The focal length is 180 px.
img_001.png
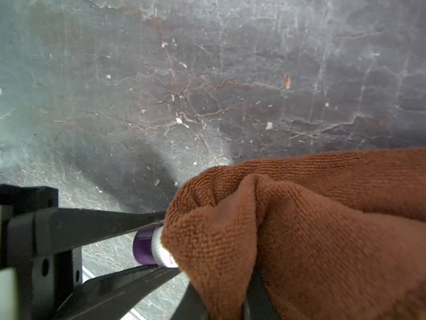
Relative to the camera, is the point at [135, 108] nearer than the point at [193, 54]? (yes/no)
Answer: no
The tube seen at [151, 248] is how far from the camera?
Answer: 127 mm
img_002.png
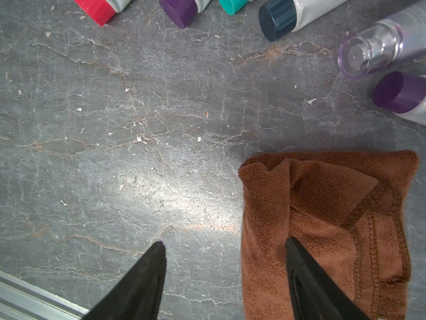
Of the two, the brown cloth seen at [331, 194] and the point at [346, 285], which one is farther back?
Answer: the point at [346, 285]
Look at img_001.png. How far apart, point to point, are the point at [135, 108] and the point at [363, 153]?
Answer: 155 mm
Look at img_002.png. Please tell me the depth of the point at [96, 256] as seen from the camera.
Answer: 223 mm
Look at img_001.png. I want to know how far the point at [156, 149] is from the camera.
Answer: 148 mm
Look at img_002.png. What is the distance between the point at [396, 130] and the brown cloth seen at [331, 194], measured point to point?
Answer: 99 mm
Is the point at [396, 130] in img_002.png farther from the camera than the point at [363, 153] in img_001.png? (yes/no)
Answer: yes
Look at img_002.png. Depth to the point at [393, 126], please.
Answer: 156 mm
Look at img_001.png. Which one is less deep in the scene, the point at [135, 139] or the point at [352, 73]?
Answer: the point at [352, 73]
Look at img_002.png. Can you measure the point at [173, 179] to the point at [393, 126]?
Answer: 218 mm
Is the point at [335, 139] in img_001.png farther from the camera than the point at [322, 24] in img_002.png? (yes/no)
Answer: no
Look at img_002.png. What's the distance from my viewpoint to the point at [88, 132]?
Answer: 203 mm
